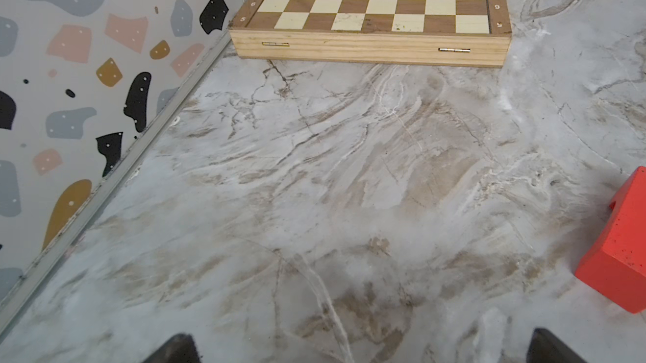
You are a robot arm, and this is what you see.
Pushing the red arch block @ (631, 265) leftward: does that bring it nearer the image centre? yes
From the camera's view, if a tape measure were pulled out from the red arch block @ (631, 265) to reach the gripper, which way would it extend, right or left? left
